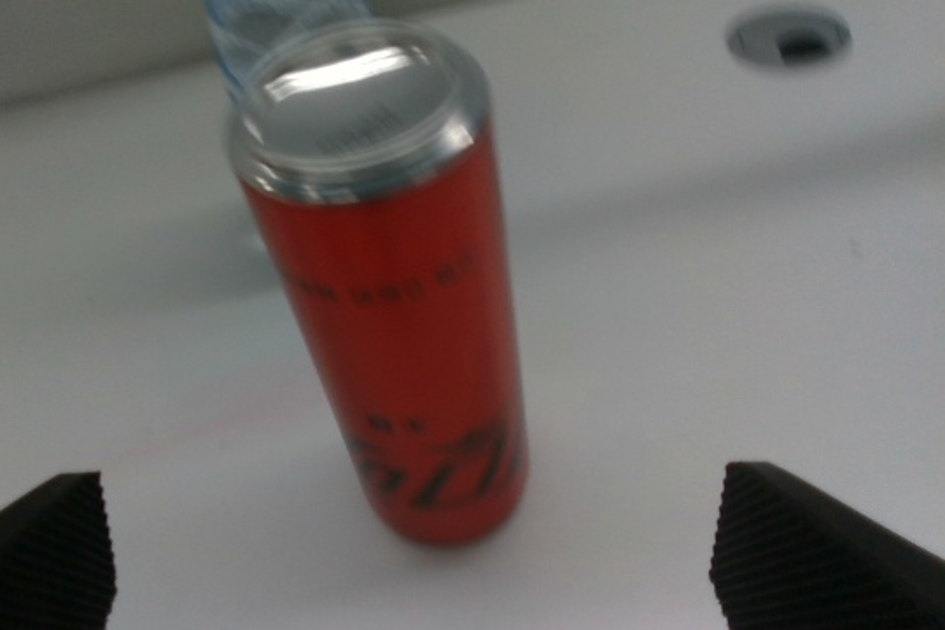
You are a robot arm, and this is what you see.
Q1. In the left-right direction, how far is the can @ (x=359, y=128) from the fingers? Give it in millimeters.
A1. 12 left

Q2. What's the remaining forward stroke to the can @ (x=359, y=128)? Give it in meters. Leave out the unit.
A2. 0.058

